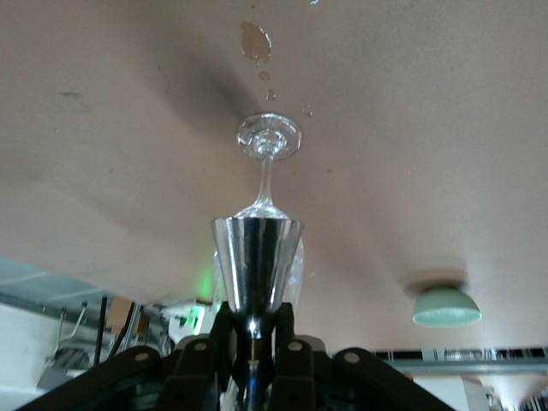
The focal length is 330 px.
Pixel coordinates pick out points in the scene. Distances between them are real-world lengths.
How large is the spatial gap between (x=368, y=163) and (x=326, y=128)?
7.5 centimetres

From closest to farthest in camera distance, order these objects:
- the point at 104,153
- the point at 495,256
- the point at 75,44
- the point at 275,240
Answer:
the point at 275,240 < the point at 75,44 < the point at 104,153 < the point at 495,256

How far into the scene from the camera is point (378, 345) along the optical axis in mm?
1262

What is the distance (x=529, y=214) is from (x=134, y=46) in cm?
52.6

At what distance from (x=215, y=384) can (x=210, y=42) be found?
25.5cm

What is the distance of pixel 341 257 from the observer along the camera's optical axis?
0.607 m

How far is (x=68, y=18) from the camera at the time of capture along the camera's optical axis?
0.848 feet

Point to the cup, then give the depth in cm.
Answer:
(258, 258), 13.5 cm

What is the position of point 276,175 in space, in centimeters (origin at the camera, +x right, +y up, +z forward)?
(0.0, 4.1, 41.4)

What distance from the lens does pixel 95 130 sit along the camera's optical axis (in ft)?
1.186

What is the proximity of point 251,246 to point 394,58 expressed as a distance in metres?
0.225

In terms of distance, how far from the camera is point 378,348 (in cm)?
132.7

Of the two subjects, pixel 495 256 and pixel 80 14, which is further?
pixel 495 256

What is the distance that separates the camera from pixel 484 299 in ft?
2.510

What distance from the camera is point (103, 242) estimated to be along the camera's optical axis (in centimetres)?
60.0

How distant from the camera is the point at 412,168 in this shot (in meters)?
0.388

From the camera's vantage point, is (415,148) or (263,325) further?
(415,148)

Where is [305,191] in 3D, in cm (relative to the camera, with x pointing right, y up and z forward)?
(3.8, 2.4, 43.9)

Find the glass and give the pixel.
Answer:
[267, 141]
